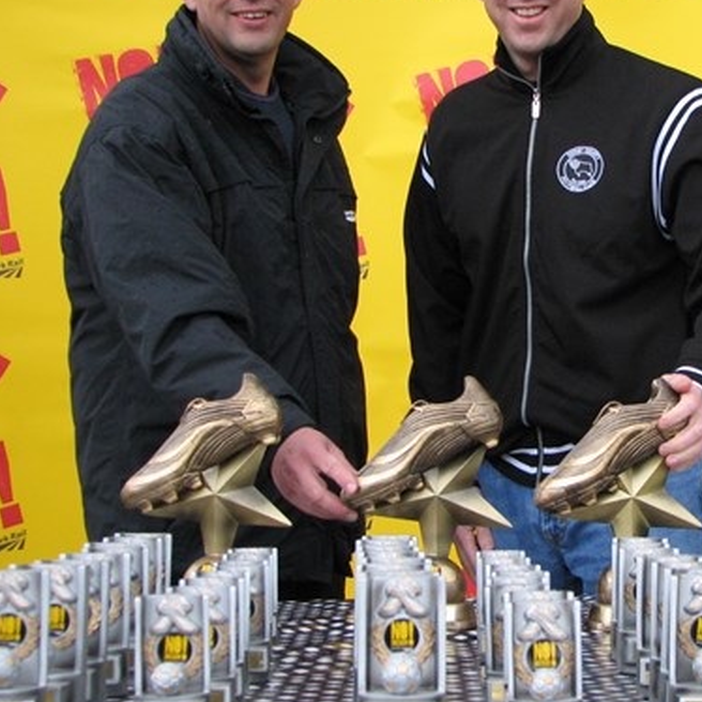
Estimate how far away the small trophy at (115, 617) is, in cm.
178.1
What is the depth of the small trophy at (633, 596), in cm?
191.1
